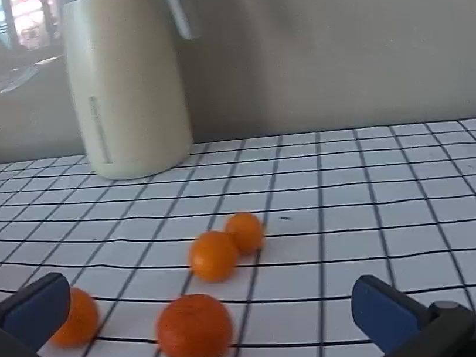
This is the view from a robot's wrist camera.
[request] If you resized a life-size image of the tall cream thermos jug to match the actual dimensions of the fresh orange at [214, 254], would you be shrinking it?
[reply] Yes
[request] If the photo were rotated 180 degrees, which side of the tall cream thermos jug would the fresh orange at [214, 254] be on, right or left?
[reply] Left
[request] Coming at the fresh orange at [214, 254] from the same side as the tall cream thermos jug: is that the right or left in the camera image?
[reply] Left
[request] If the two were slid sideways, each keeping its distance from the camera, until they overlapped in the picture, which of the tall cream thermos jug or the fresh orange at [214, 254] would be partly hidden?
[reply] The tall cream thermos jug
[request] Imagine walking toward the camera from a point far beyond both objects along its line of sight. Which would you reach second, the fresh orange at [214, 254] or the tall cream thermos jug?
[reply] The fresh orange
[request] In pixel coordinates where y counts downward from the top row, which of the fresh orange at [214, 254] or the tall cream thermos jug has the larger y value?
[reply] The fresh orange
